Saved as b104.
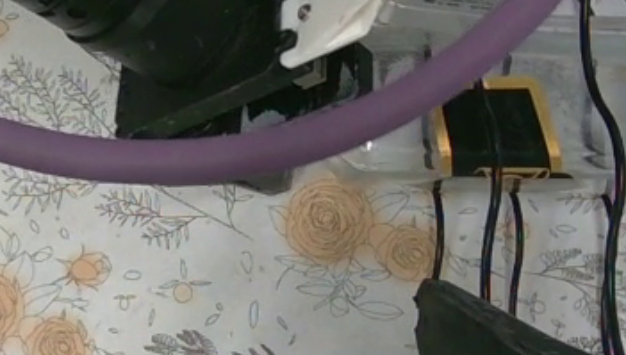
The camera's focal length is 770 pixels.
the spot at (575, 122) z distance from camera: 354 millimetres
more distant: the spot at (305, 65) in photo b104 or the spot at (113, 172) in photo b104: the spot at (305, 65) in photo b104
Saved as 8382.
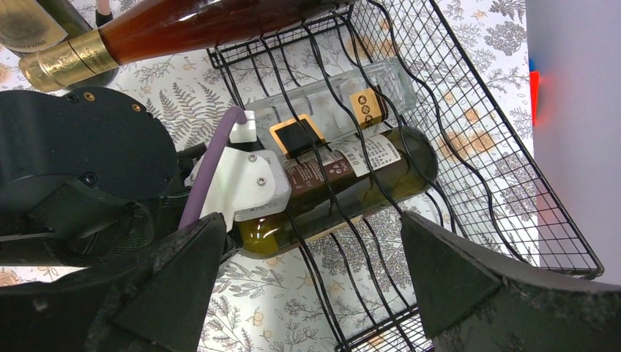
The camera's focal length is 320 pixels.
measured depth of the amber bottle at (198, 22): 249 millimetres
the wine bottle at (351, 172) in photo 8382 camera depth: 272 millimetres
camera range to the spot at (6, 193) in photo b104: 366 millimetres
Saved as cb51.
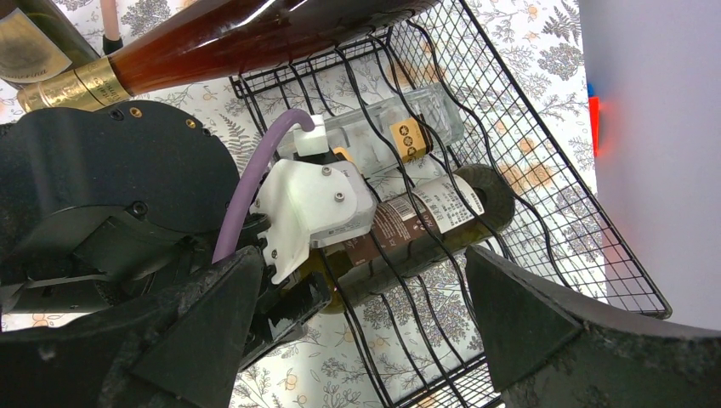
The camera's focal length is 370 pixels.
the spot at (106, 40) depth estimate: 392 millimetres
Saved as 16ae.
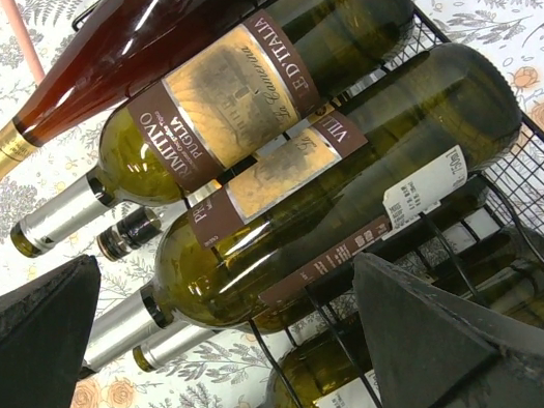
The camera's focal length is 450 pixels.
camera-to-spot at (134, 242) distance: 375 millimetres
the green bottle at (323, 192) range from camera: 231 millimetres
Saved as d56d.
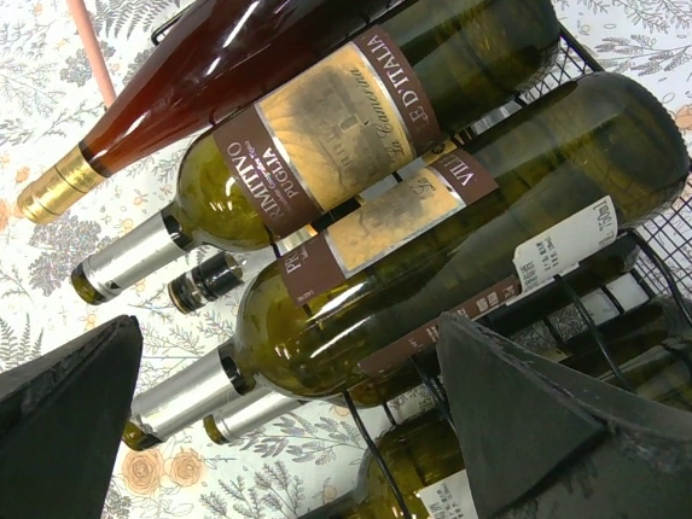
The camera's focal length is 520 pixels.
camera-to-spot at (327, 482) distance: 382 millimetres
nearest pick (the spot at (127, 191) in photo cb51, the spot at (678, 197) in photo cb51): the spot at (127, 191) in photo cb51
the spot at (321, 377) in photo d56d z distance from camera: 246 millimetres
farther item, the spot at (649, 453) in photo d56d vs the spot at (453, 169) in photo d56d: the spot at (453, 169) in photo d56d
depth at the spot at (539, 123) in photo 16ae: 387 millimetres
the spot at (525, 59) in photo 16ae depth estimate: 403 millimetres
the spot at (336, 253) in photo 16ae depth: 239 millimetres
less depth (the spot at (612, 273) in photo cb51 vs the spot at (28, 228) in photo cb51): the spot at (28, 228) in photo cb51
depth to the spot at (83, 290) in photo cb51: 155 millimetres
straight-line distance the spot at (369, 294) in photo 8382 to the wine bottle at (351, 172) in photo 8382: 162 millimetres
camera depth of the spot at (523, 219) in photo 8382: 392 millimetres
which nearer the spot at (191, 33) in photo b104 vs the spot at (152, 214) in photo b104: the spot at (191, 33) in photo b104
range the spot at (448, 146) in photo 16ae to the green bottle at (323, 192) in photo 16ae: 64 millimetres
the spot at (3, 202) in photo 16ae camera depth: 491 millimetres
